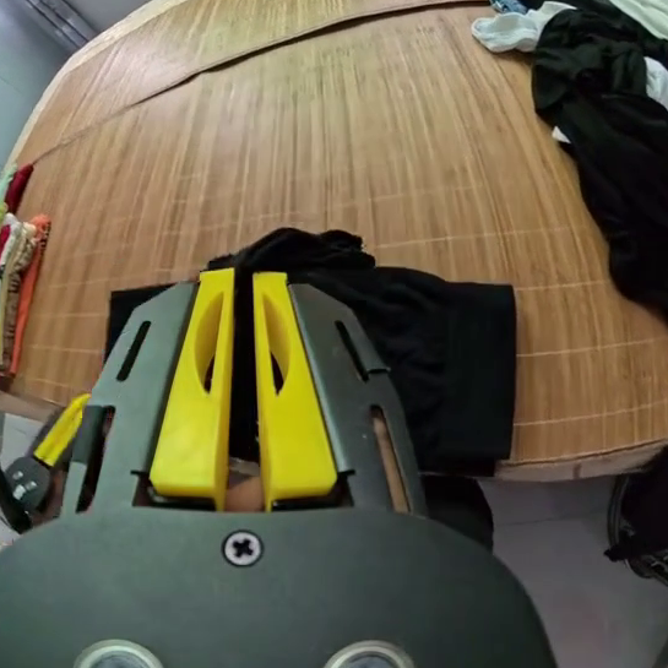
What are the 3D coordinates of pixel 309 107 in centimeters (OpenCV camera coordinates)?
(-2.9, -43.9, 57.8)

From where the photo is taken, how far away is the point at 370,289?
0.442 meters

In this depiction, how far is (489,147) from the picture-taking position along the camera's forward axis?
1.530 feet

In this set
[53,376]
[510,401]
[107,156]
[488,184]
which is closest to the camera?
[510,401]

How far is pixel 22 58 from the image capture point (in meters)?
1.289

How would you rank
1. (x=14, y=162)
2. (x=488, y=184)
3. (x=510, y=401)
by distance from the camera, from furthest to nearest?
(x=14, y=162) > (x=488, y=184) > (x=510, y=401)

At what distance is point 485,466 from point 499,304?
0.182m

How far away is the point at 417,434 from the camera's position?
0.387 m

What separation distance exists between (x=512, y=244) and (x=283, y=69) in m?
0.619

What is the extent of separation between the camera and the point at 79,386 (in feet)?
1.852

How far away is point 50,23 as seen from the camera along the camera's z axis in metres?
1.301

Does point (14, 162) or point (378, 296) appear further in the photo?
point (14, 162)

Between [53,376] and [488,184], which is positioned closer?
[488,184]

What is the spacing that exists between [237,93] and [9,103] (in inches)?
95.36

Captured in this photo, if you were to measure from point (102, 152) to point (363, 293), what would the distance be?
91.5cm

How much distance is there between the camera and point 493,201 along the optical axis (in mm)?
449

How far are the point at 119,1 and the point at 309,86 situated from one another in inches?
96.29

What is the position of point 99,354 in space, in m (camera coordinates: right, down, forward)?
(-0.455, 0.053, 0.569)

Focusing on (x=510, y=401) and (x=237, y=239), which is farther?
(x=237, y=239)

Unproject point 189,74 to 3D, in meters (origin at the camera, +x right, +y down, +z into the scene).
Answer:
(-0.375, -0.733, 0.725)

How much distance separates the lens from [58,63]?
1601 mm

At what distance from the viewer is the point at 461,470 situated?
0.379 m

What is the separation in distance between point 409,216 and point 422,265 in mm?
79
